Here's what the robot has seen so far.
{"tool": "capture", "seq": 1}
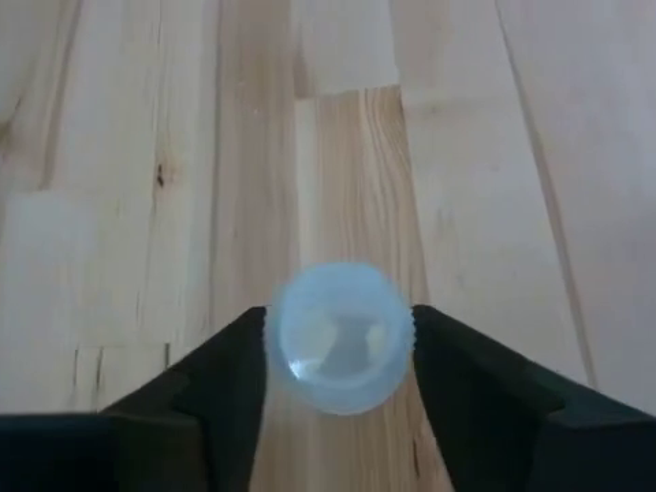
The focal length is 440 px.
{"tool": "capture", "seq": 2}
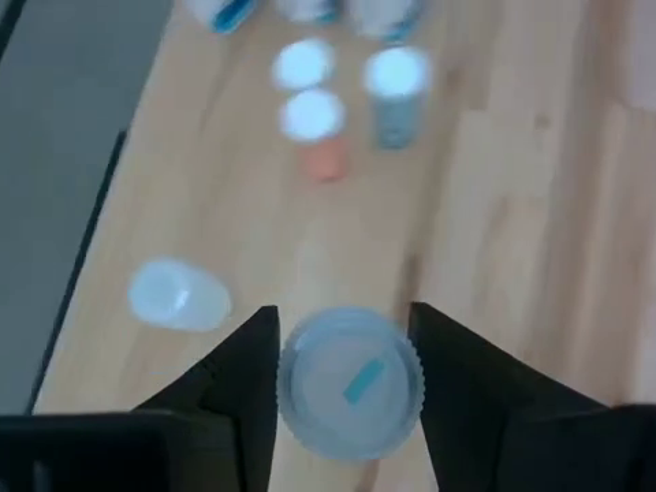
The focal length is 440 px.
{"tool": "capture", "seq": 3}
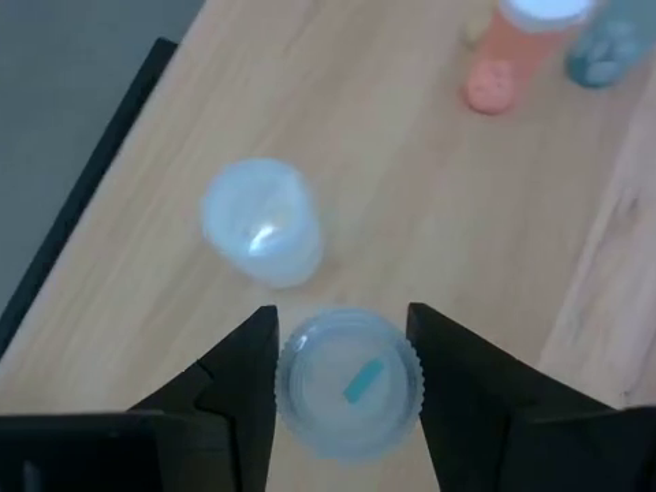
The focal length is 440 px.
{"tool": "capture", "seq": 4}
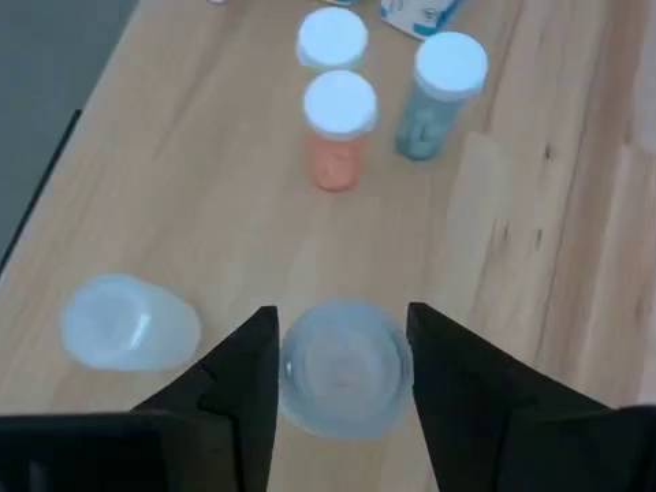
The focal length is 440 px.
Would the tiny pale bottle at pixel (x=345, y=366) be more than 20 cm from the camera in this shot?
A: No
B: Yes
A
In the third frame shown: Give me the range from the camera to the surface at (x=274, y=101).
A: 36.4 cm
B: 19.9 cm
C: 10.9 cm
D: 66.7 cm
B
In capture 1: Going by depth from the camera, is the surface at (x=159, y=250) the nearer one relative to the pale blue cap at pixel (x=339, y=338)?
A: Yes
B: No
B
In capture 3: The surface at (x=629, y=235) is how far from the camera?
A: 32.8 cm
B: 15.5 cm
A
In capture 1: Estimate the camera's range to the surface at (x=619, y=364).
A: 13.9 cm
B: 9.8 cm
A
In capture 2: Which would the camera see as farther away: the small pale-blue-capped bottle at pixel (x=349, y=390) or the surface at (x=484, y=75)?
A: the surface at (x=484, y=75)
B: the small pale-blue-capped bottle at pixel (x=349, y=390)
A
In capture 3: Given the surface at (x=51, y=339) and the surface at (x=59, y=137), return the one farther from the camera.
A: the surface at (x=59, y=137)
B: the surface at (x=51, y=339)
A
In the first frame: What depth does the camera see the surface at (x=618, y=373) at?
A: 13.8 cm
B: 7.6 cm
A
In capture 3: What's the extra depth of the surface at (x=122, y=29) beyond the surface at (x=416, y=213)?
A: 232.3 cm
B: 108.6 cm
B
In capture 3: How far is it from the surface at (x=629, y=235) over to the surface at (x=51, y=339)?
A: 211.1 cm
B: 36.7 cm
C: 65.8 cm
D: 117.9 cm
B
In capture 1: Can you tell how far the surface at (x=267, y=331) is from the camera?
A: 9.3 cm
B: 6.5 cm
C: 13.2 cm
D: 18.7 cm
A
